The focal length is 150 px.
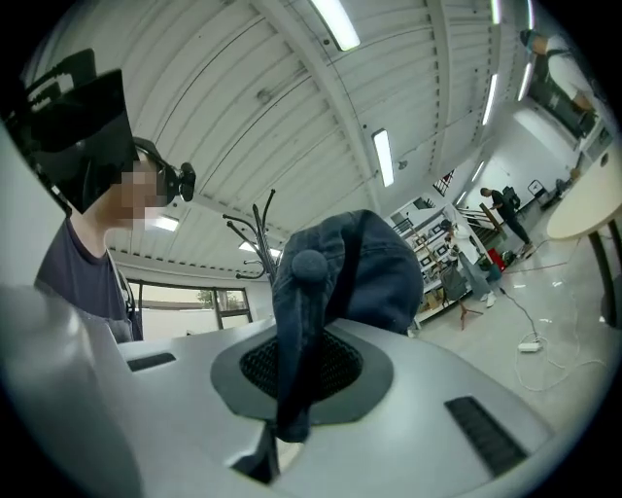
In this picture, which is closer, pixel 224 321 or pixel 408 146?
pixel 408 146

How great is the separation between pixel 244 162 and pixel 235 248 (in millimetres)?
1814

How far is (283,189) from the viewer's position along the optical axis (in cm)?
205.7

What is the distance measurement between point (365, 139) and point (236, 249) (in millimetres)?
3003

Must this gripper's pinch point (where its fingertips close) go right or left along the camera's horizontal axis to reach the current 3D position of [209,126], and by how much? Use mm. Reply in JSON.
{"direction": "left", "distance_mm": 956}

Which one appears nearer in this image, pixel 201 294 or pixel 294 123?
pixel 294 123

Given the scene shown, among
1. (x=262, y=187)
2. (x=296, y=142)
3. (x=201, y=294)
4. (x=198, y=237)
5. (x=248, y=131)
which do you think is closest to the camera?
(x=248, y=131)

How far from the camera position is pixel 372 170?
231.7 cm

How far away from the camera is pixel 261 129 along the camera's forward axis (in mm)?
1274

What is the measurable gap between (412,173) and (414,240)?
60.30 inches

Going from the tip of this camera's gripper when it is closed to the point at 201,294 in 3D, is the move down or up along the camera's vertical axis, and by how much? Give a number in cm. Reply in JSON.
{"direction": "down", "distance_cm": 111.1}

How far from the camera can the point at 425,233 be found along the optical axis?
264.0 centimetres

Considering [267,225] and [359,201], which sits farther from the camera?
[359,201]

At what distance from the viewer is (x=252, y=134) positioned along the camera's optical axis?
4.183 feet

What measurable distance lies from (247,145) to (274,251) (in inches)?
71.21

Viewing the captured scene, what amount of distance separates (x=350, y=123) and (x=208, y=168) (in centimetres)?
169.0

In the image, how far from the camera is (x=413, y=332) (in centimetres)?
217.9

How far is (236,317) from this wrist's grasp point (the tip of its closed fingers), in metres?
4.05

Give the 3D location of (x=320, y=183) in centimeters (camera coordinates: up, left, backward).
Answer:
(95.4, -16.6, -222.2)

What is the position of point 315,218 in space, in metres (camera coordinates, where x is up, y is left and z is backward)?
(0.518, -0.115, -2.957)

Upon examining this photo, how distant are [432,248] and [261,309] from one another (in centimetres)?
420.4

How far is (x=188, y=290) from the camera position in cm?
262.6

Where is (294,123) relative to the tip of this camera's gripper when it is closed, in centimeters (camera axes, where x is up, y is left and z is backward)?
(136.1, 15.2, -122.2)

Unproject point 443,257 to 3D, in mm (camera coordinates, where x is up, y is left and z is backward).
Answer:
(-264, -2629, -2297)

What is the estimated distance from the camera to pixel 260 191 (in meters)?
1.93

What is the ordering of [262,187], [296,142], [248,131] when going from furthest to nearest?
1. [262,187]
2. [296,142]
3. [248,131]

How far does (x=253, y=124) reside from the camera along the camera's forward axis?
118.8cm
